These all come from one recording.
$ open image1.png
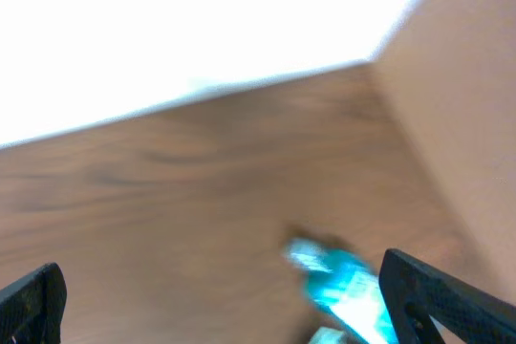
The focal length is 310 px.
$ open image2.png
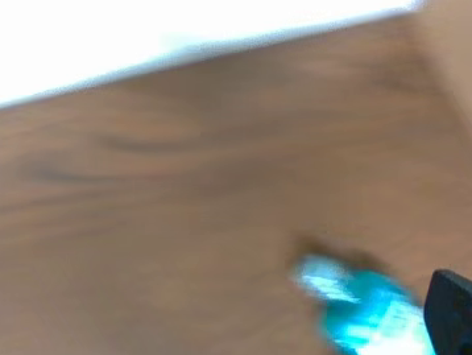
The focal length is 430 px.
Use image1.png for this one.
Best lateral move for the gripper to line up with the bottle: right.
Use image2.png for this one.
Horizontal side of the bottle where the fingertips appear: left
